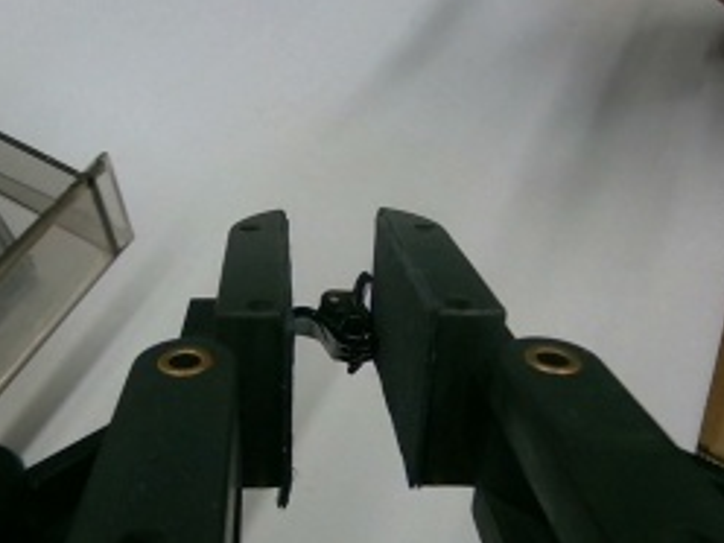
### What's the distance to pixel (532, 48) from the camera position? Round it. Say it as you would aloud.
Thirty-one centimetres

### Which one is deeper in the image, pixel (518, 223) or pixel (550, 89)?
Pixel (550, 89)

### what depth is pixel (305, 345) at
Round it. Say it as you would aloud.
Twenty-two centimetres

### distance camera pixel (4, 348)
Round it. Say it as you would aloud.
Twelve centimetres

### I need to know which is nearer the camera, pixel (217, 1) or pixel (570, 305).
Pixel (570, 305)

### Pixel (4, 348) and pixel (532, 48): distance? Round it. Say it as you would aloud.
Twenty-seven centimetres

